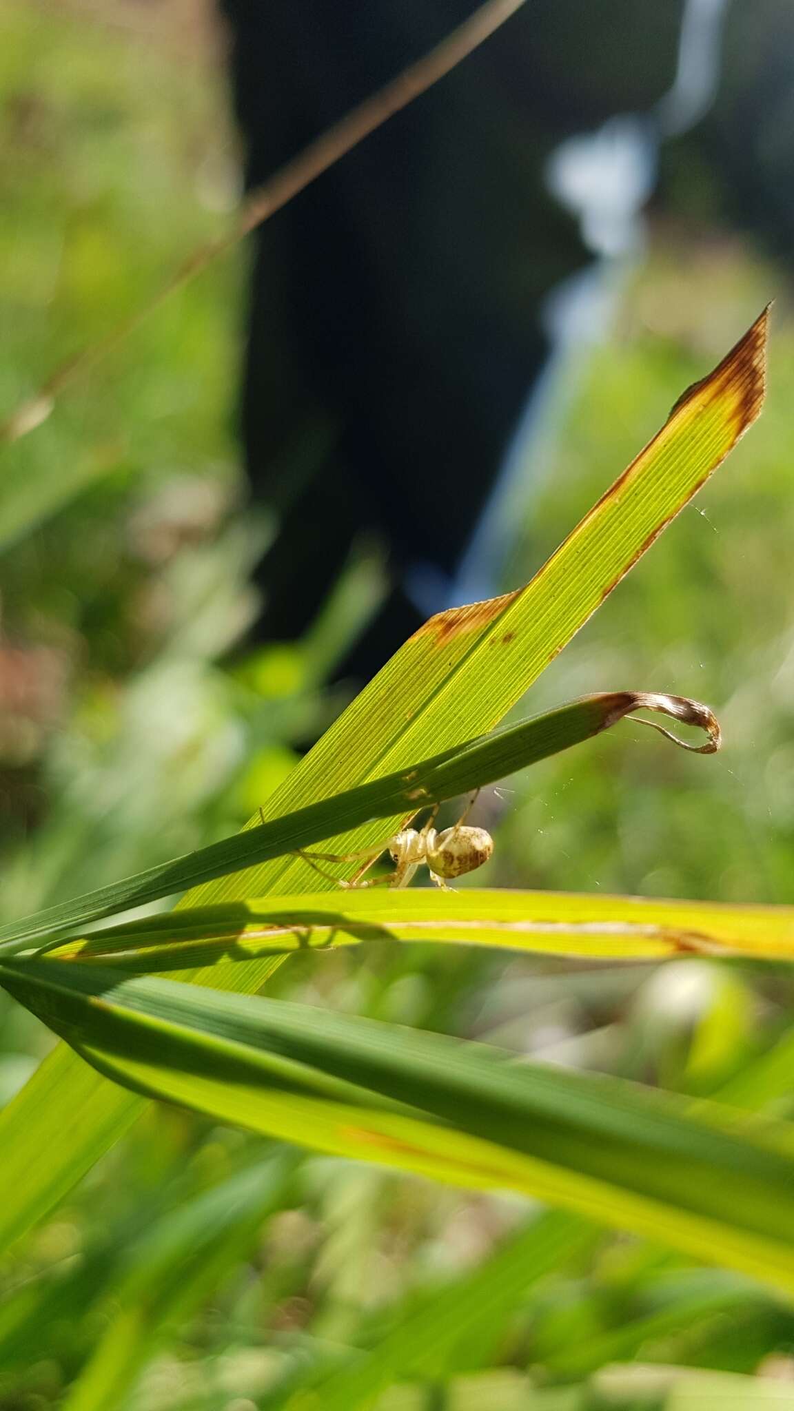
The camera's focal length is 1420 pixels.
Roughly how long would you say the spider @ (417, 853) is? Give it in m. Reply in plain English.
That's around 0.012 metres.

